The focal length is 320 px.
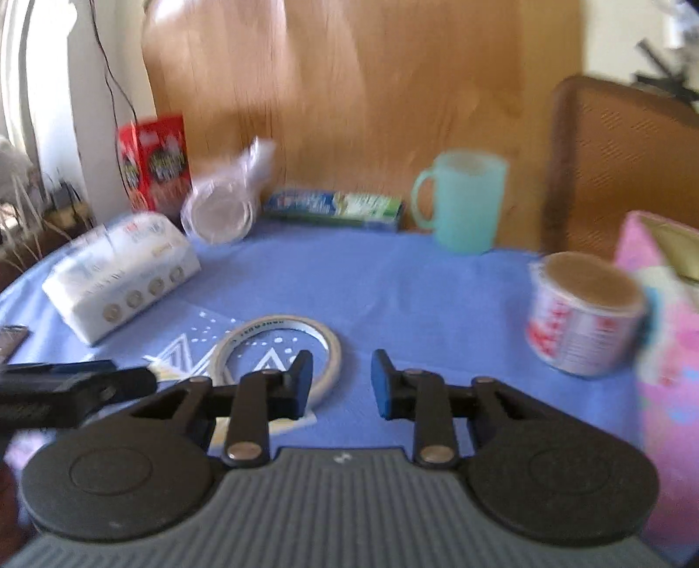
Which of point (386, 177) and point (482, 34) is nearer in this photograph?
point (482, 34)

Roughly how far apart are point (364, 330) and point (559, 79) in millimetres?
383

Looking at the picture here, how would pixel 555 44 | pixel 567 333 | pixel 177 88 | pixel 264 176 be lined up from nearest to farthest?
pixel 567 333, pixel 555 44, pixel 264 176, pixel 177 88

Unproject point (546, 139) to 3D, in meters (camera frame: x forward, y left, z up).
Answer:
(0.324, -0.262, 0.177)

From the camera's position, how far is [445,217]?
0.34 meters

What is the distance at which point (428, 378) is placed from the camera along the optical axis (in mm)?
89

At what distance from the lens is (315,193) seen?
1.650 feet

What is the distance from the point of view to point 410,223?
0.43m

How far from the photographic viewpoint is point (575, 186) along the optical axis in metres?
0.31

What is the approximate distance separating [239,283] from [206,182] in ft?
0.62

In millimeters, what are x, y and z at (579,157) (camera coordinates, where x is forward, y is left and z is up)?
(291, -286, 145)

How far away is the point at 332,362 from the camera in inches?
8.35

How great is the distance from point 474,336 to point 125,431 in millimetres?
229

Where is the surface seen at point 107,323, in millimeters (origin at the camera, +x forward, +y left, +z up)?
(246, 220, -43)

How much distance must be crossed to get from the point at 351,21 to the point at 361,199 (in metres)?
0.27

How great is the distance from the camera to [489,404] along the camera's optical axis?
2.86 inches

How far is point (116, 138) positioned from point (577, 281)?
2.994ft

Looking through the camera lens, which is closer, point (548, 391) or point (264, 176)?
point (548, 391)

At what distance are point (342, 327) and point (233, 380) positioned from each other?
95mm

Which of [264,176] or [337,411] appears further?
[264,176]

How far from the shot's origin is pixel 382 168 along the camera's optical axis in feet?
1.46

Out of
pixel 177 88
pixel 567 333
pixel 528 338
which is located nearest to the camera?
pixel 567 333

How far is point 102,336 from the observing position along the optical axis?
9.66 inches
